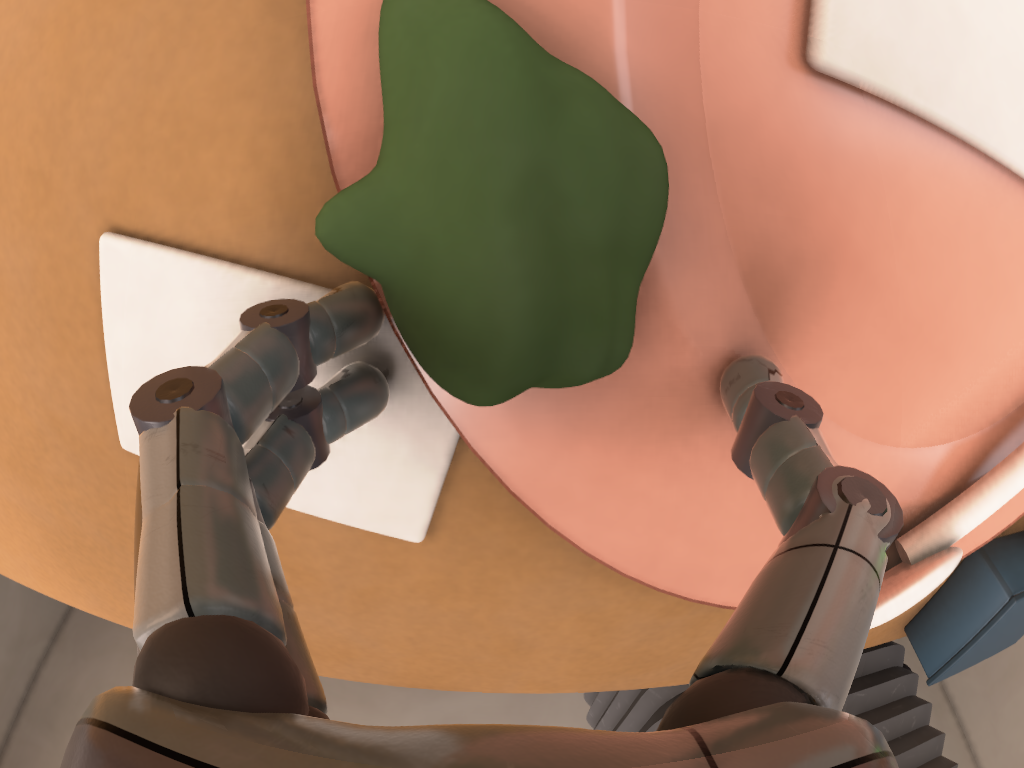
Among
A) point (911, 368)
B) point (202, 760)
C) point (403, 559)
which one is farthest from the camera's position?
point (403, 559)

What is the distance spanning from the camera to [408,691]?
4.988ft

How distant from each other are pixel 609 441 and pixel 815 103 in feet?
0.357

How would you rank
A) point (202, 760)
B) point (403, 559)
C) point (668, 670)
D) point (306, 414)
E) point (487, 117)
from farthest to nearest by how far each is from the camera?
point (668, 670)
point (403, 559)
point (306, 414)
point (487, 117)
point (202, 760)

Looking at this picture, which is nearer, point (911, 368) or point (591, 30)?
point (591, 30)

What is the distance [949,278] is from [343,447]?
0.214 metres

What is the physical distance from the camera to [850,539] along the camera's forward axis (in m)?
0.064

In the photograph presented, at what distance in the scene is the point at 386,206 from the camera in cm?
7.7

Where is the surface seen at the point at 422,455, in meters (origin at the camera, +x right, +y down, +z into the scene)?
(-0.028, 0.023, 0.154)

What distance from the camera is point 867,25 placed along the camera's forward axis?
3.08 inches

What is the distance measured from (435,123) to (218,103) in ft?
0.252

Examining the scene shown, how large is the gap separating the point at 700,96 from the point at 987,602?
351 millimetres

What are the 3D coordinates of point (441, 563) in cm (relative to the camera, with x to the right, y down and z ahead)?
(-2.8, 7.2, 19.0)

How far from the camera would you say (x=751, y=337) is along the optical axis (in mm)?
130

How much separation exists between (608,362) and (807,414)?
0.157 feet

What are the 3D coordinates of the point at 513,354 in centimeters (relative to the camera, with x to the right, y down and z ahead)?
(0.0, -0.5, 8.9)

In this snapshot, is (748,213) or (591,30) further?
(748,213)

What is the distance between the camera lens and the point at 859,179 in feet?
0.353

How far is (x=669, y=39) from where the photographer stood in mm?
88

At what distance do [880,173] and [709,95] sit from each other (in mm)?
59

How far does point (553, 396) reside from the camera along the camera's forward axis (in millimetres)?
125

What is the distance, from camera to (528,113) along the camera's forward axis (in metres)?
0.073

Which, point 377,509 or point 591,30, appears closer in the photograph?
point 591,30
